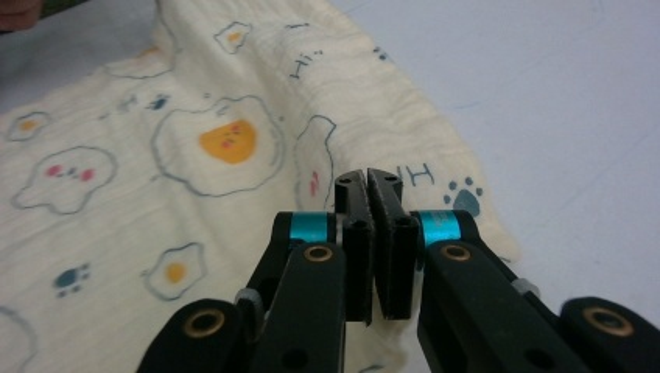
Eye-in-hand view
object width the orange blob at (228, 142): 3.0 cm
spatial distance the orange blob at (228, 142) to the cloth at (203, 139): 1.7 cm
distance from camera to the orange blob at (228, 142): 20.5 cm
